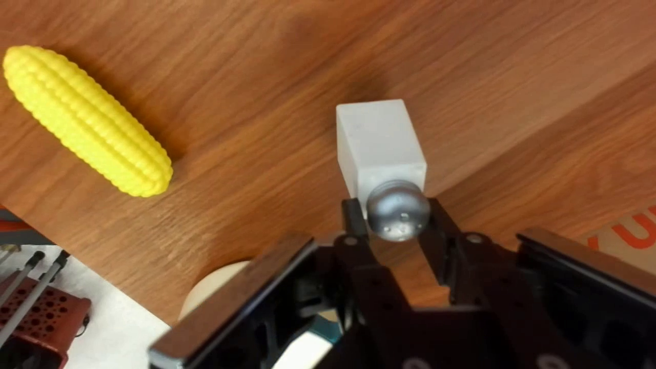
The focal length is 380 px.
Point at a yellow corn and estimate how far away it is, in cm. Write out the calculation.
Pixel: (87, 121)
Edge pixels: (63, 145), (109, 94)
Size in pixels = sqrt((109 - 63)^2 + (145 - 94)^2) = 69 px
Actual size: about 3.5 cm
Depth = focal length * actual size / size in pixels = 380 * 3.5 / 69 = 19.3 cm
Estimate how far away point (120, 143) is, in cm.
19.5
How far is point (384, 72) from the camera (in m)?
0.199
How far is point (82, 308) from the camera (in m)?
1.235
